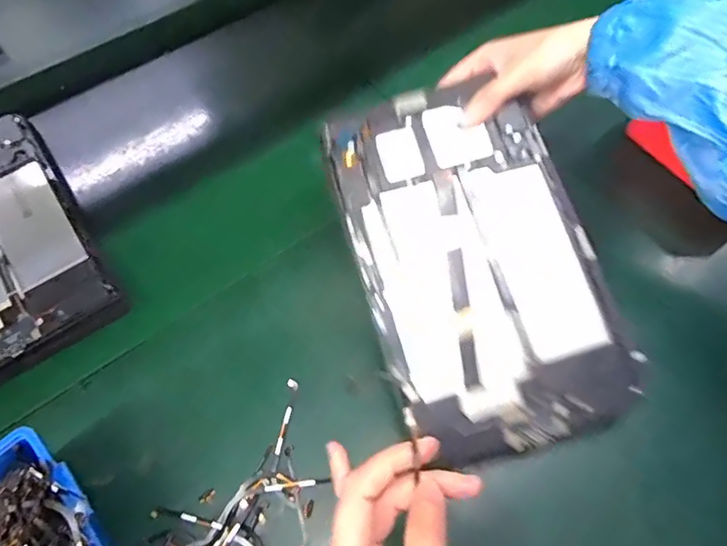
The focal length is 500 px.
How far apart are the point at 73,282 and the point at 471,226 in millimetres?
301

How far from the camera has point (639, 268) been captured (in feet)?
1.385

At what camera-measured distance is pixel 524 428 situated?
0.318 metres

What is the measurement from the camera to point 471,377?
32.8 cm

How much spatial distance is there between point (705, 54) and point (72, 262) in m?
0.466

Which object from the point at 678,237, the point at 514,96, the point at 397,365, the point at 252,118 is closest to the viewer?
the point at 397,365

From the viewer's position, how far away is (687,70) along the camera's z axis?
1.034 ft

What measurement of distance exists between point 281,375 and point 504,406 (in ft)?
0.516

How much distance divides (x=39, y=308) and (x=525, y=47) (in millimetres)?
415

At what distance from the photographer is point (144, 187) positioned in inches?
18.91

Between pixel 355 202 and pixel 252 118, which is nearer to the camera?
pixel 355 202

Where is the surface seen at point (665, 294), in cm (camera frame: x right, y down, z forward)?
(24.9, 1.8, 41.3)

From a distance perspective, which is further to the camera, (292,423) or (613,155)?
(613,155)

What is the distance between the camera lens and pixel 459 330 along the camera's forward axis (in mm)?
337

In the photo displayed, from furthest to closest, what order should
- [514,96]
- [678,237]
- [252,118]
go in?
[252,118], [678,237], [514,96]

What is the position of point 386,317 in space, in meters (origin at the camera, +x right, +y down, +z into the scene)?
(0.016, 0.030, 0.337)

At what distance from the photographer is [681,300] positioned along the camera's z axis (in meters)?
0.407

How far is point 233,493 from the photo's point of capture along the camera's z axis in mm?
326

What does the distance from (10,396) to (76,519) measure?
0.487 ft

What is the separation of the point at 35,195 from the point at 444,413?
38.4 cm

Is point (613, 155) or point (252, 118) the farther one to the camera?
point (252, 118)

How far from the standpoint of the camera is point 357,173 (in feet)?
1.179

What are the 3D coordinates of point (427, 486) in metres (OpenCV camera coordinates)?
(0.030, 0.101, 0.236)
